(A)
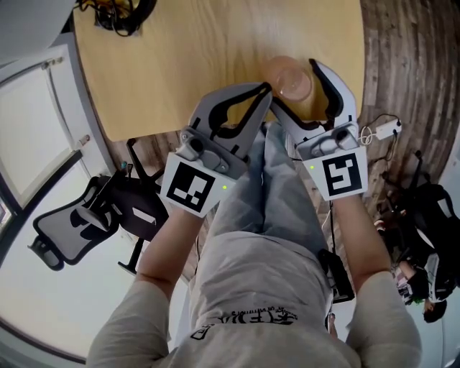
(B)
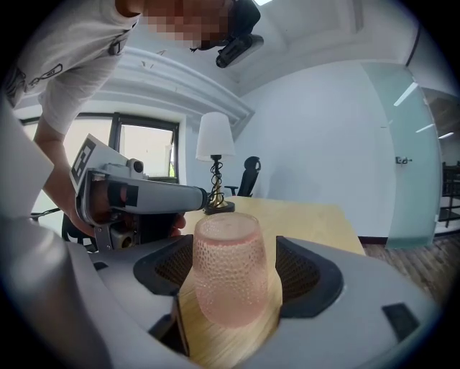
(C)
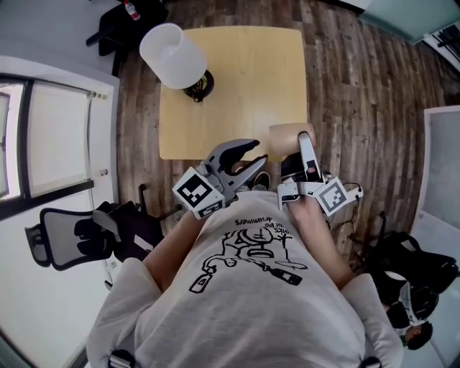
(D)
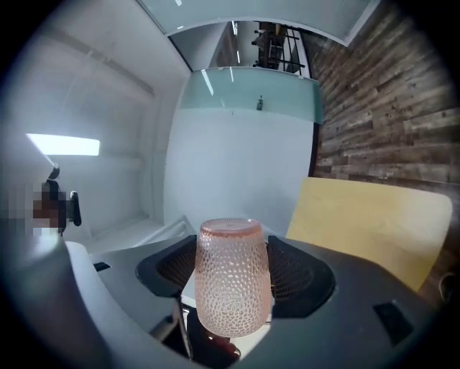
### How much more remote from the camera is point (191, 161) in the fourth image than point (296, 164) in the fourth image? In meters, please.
roughly 0.27 meters

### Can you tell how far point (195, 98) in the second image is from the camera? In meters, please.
roughly 1.23 meters

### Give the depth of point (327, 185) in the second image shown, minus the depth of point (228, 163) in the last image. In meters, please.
-0.53 meters

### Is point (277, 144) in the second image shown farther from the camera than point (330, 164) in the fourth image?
yep

